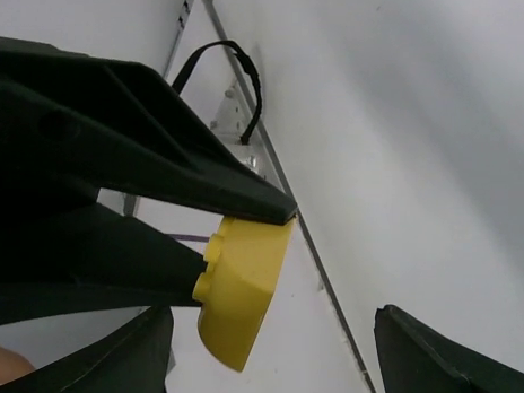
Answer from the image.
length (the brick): 0.044 m
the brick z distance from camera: 0.123 m
